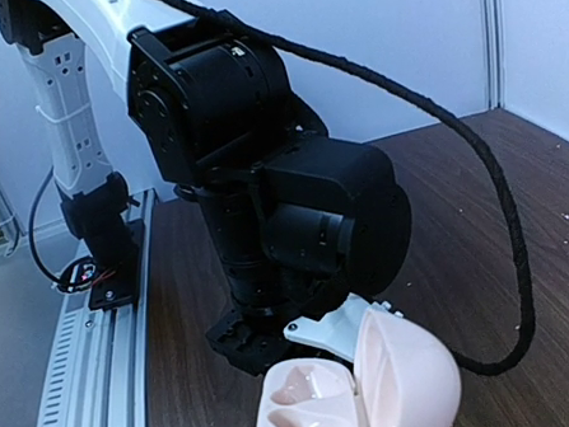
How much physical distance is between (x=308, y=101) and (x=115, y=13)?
0.557 m

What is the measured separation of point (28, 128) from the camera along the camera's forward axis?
653mm

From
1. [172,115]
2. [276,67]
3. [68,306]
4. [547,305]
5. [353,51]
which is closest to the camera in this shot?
[172,115]

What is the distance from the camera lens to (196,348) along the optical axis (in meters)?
0.421

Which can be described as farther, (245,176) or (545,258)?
(545,258)

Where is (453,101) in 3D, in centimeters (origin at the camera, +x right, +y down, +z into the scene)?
(34.7, -23.5, 82.5)

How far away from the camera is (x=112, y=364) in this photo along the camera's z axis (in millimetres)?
418

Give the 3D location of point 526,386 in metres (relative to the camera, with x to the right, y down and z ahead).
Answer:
(0.200, 0.143, 0.298)

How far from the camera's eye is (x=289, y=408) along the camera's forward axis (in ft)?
0.265

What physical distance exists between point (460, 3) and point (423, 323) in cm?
65.3

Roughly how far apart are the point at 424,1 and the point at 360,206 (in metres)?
0.697

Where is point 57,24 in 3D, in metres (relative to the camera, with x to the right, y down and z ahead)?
(-0.208, -0.173, 0.333)

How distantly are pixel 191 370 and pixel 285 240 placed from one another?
0.252 meters

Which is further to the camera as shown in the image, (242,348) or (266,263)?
(242,348)

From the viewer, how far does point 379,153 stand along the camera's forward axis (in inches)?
7.73

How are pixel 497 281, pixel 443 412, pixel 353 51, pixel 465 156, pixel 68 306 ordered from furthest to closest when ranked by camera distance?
pixel 353 51 > pixel 465 156 > pixel 68 306 > pixel 497 281 > pixel 443 412

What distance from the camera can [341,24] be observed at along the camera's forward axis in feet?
2.308

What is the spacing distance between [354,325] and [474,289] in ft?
0.693

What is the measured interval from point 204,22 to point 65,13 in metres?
0.115

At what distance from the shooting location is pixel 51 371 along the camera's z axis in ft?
1.387

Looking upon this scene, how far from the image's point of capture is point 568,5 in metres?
0.544

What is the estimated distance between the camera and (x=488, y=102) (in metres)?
0.840

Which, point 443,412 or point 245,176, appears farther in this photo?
point 245,176
